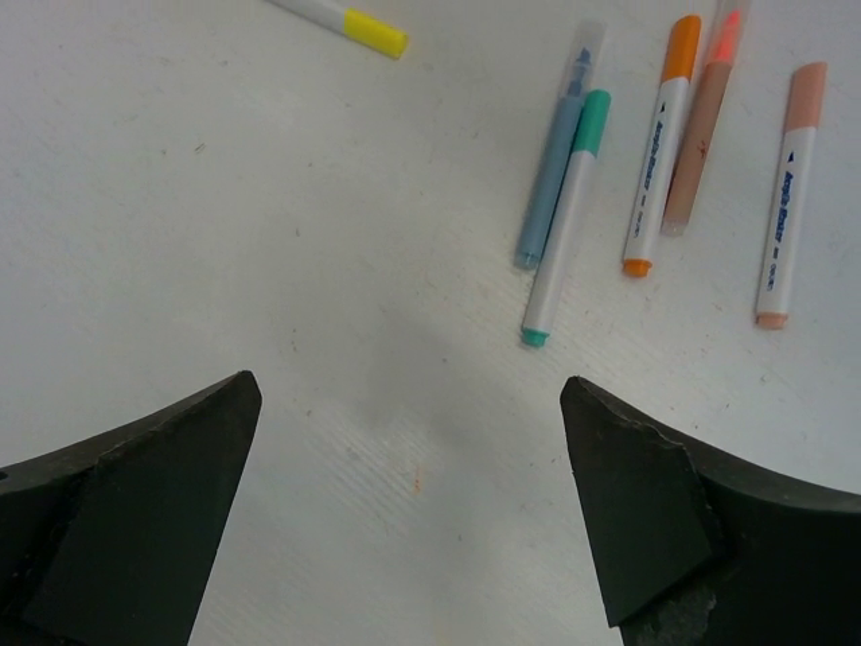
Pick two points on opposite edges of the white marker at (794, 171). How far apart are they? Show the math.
Physical size ~ 12.2 cm
Edges: (769, 329), (812, 63)
Size in the image = sqrt((812 - 769)**2 + (329 - 63)**2) = 269 px
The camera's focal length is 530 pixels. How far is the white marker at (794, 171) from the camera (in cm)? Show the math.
Distance from the camera = focal length * physical size / size in the image = 530 * 12.2 / 269 = 24.0 cm
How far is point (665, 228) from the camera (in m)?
0.246
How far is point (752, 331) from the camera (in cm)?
24.6
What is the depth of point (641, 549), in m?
0.096
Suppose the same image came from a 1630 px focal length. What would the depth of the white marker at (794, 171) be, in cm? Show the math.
Distance from the camera = focal length * physical size / size in the image = 1630 * 12.2 / 269 = 73.9 cm
